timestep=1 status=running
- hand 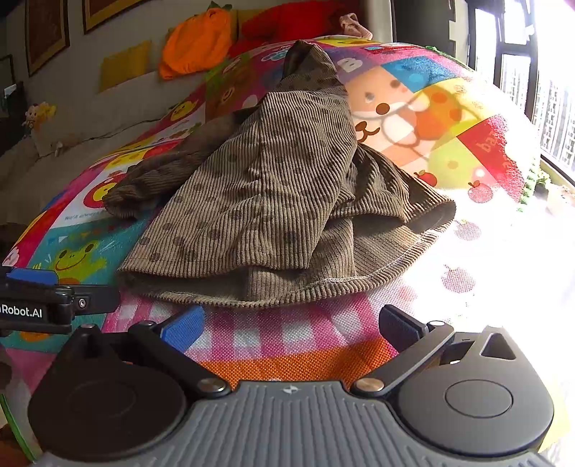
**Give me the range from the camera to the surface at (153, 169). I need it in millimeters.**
276 mm

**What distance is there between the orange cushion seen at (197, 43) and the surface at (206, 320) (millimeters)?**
1299 mm

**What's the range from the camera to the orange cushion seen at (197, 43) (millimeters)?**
935 mm

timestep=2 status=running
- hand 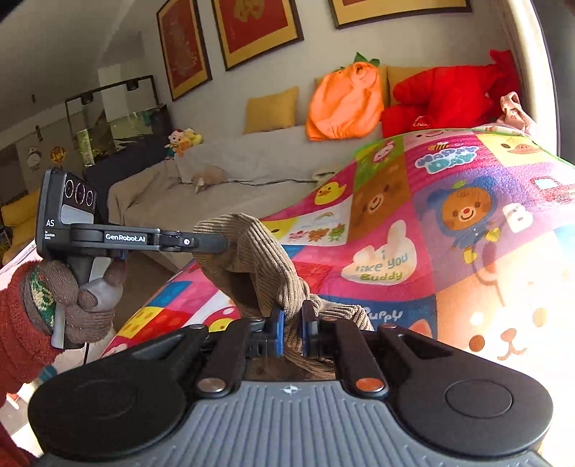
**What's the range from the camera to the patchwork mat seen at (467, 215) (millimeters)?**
329 mm

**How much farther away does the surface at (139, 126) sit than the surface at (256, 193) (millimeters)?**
984 mm

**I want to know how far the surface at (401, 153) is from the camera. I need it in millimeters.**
600 mm

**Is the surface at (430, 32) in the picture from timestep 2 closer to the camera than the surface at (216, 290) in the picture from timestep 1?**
No

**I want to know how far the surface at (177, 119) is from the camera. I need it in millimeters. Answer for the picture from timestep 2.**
2243 mm

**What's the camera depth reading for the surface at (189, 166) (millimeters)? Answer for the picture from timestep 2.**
2003 mm

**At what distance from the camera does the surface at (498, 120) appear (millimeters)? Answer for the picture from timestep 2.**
516 mm

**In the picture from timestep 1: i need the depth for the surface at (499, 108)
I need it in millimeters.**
245 mm

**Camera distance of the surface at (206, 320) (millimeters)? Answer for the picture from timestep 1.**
173 mm

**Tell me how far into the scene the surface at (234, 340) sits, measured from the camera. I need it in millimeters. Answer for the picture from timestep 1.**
162 mm

